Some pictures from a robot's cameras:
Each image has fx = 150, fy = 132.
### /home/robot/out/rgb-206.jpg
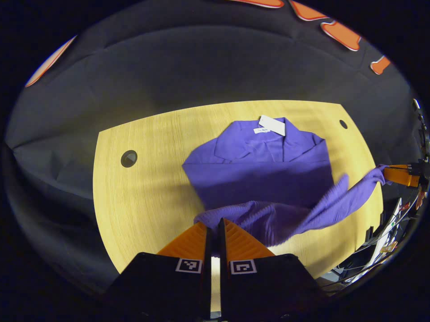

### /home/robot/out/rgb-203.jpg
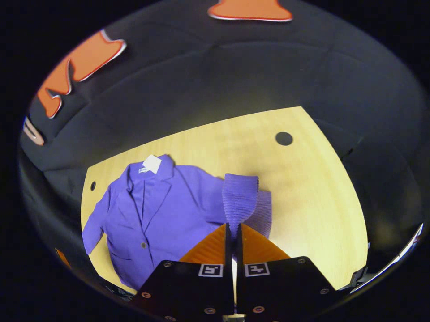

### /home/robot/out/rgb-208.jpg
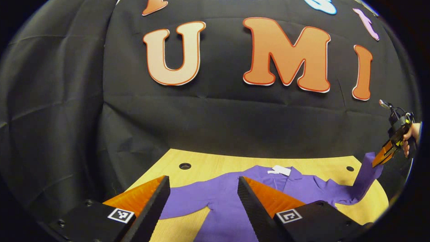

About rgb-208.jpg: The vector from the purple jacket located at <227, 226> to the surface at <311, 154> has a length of 62.6 cm.
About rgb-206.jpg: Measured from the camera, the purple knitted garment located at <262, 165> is 36.7 cm away.
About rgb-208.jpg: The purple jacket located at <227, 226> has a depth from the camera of 31.4 cm.
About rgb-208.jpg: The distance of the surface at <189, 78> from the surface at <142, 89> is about 27.7 cm.
